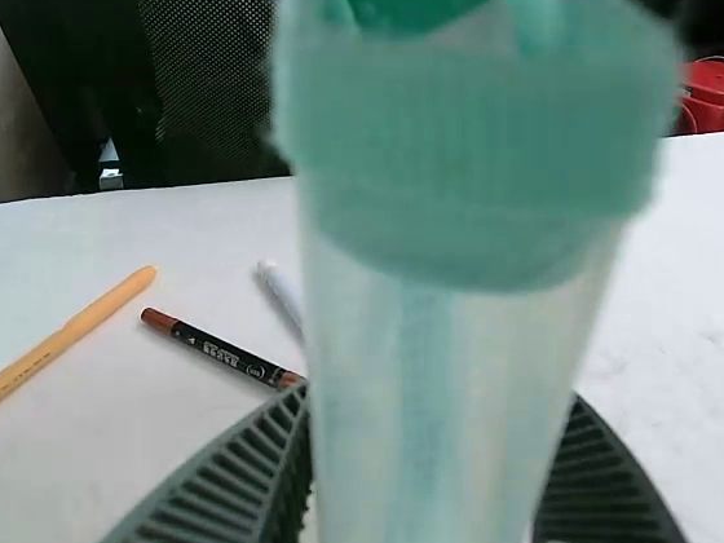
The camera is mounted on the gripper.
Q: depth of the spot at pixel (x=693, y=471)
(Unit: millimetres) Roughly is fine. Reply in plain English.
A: Relative to the camera, the spot at pixel (x=693, y=471) sits at a depth of 246 mm.
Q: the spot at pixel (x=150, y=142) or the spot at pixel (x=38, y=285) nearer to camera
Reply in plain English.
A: Of the spot at pixel (x=150, y=142) and the spot at pixel (x=38, y=285), nearest the camera position is the spot at pixel (x=38, y=285).
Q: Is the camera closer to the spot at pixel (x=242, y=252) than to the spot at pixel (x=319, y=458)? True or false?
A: False.
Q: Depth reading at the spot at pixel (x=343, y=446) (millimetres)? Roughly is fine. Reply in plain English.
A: Relative to the camera, the spot at pixel (x=343, y=446) sits at a depth of 110 mm.
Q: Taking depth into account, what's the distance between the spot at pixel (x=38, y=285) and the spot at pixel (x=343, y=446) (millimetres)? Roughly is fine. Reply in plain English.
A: Measured in 3D, the distance from the spot at pixel (x=38, y=285) to the spot at pixel (x=343, y=446) is 321 mm.
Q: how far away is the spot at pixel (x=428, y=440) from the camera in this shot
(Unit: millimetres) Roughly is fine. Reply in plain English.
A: The picture puts the spot at pixel (x=428, y=440) at a depth of 105 mm.
